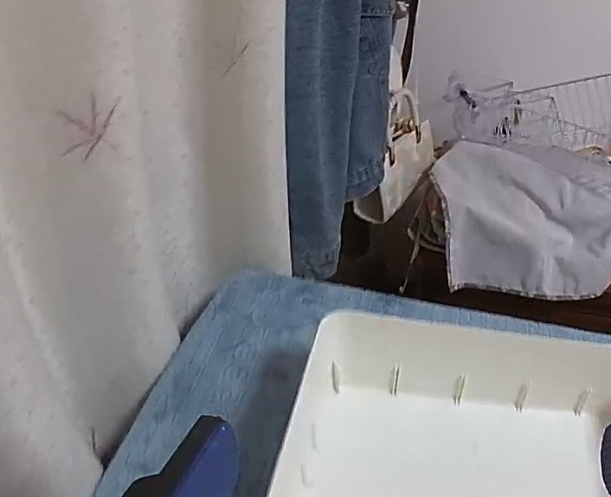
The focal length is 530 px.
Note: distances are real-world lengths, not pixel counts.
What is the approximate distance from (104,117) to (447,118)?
807mm

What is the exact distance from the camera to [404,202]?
1.013 m

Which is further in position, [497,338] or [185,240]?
[185,240]

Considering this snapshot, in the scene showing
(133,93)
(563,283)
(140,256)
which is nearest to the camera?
(133,93)

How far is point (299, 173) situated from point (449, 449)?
1.441ft

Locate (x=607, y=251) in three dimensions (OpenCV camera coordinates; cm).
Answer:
(54.2, 0.0, 85.3)

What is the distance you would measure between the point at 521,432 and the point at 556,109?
0.987m

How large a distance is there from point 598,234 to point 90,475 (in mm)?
886

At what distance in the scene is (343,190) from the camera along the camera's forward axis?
2.620 feet

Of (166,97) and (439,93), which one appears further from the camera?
(439,93)

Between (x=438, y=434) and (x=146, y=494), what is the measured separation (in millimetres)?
385

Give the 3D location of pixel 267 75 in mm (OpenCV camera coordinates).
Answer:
(-43, -174, 521)

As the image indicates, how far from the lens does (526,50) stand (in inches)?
43.72

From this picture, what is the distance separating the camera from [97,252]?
409mm

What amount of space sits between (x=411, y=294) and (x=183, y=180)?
56.4 cm

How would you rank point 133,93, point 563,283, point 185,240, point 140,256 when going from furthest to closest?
point 563,283, point 185,240, point 140,256, point 133,93

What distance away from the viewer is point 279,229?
0.634 meters

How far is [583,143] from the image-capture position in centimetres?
115.9

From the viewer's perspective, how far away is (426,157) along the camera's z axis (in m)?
1.012

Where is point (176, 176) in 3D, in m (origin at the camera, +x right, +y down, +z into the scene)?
(-0.142, -0.078, 0.563)

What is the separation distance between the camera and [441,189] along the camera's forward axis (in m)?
0.920

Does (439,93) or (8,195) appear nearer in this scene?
(8,195)

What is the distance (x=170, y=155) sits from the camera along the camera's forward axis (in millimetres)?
539
